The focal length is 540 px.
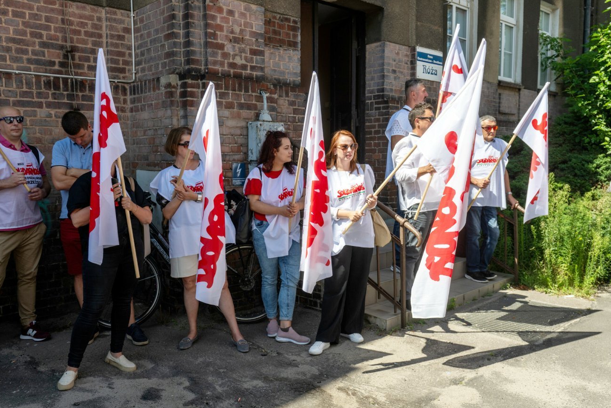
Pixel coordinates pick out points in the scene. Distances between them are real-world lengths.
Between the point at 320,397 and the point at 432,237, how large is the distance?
4.85 ft

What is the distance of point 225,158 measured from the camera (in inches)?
221

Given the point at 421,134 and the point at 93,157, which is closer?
the point at 93,157

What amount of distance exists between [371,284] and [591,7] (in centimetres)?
1163

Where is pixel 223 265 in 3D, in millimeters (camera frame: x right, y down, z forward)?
(-658, 495, 4332)

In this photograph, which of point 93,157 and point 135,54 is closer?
point 93,157

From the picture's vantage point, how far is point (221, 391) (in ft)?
12.6

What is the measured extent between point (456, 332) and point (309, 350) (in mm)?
1500

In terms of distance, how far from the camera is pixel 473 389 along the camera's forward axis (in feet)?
12.8

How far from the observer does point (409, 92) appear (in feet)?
19.8

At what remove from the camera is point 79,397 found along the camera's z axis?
12.1ft

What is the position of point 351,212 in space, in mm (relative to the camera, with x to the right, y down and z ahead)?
(386, 71, 4484)

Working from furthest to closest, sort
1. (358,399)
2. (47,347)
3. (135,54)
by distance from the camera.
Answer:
(135,54) → (47,347) → (358,399)

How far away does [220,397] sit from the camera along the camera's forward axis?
12.3 feet

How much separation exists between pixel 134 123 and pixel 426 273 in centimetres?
359

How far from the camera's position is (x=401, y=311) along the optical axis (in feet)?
17.1

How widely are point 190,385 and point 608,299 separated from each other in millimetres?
4981

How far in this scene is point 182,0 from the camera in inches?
212

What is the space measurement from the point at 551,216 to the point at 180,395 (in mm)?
5518

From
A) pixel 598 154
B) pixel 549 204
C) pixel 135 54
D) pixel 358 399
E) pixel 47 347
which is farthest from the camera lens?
pixel 598 154

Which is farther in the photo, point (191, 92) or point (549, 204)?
point (549, 204)

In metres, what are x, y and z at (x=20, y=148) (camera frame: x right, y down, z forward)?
(-2.48, -0.48, 4.68)

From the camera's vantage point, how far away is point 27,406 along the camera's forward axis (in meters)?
3.56
